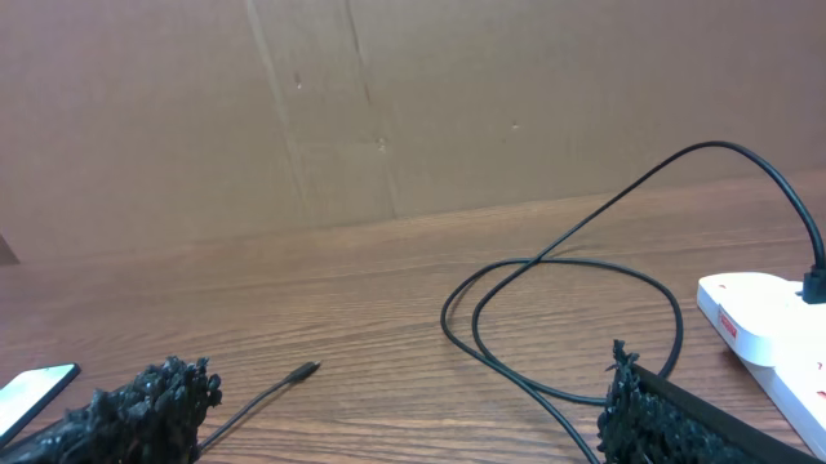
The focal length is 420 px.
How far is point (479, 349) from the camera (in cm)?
36.3
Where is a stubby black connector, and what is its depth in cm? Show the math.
Location: (816, 277)
Opposite edges: (814, 267), (814, 303)
Apparent size = 303 - 267 = 36 px
Physical size ≈ 2.4 cm
Depth = focal length · physical size / apparent size = 420 · 2.4 / 36 = 28.0 cm
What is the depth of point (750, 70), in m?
0.50
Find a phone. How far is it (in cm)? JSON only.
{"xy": [32, 388], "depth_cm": 43.3}
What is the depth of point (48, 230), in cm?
80.4
